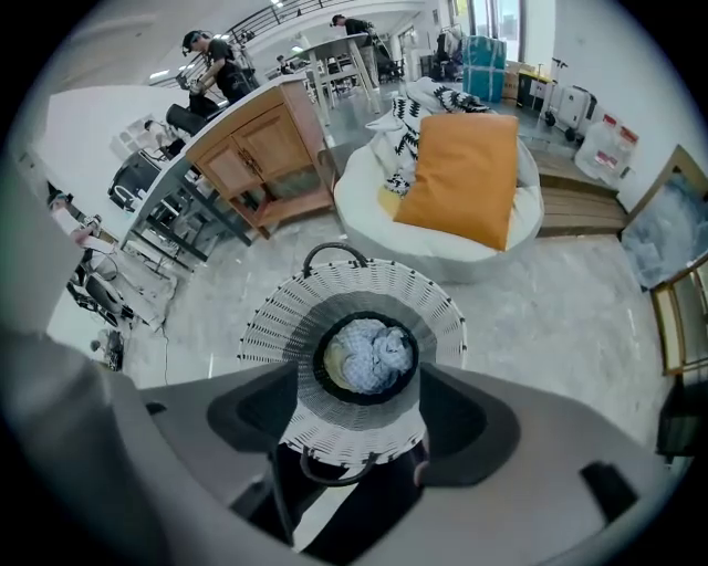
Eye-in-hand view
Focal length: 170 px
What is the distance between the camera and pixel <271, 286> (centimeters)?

93.5 cm

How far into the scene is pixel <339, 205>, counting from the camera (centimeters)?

73.8 cm

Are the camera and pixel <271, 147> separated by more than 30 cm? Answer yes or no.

Yes

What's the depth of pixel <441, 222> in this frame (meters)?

0.518 m

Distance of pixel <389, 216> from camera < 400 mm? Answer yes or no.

No

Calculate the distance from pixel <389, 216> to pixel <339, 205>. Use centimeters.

24.8 cm

